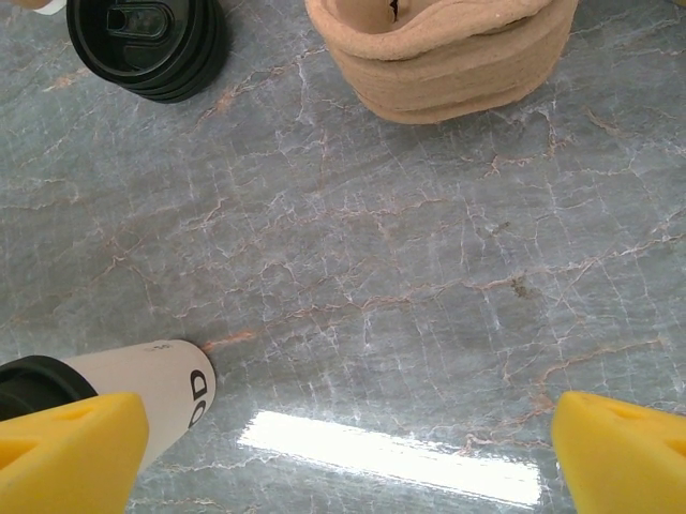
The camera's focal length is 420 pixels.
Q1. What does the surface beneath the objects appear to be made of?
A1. The surface appears to be made of veined stone or a material that imitates it.

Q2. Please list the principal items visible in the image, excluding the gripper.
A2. Black lids, brown molded items, a white cylindrical object

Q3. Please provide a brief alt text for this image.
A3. Yellow gripper fingers above a veined grey countertop

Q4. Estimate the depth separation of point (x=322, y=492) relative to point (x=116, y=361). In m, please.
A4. 0.04

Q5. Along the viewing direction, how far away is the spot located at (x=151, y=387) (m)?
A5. 0.23

